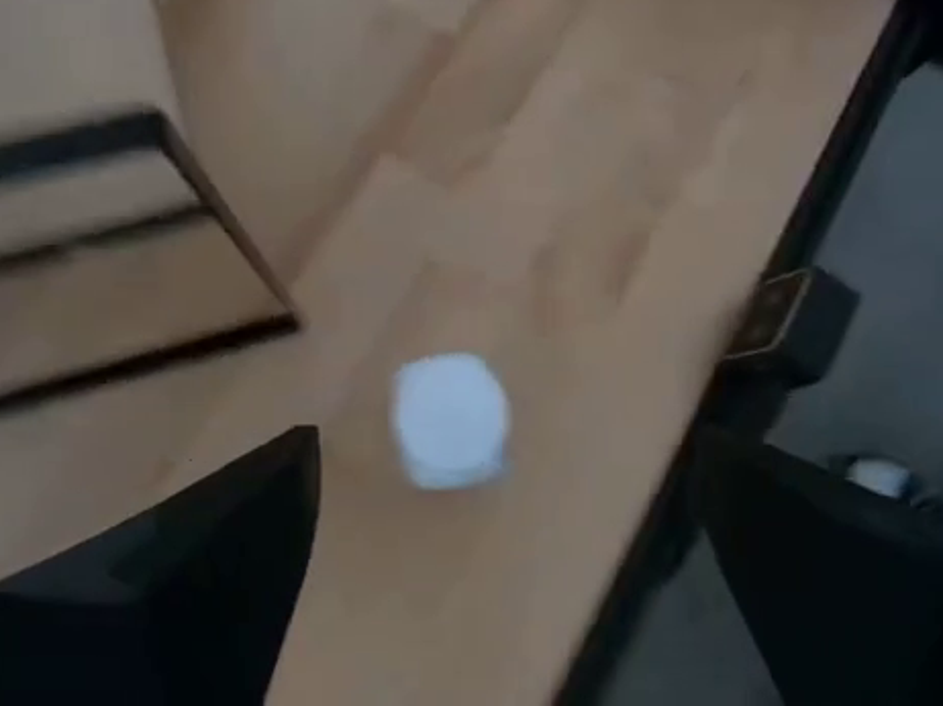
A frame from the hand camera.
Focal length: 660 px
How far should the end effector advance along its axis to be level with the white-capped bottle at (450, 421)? About 110 mm.
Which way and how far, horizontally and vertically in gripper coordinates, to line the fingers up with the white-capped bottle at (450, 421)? Left: 13 mm, down: 48 mm.
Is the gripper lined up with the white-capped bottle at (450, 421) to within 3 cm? No.
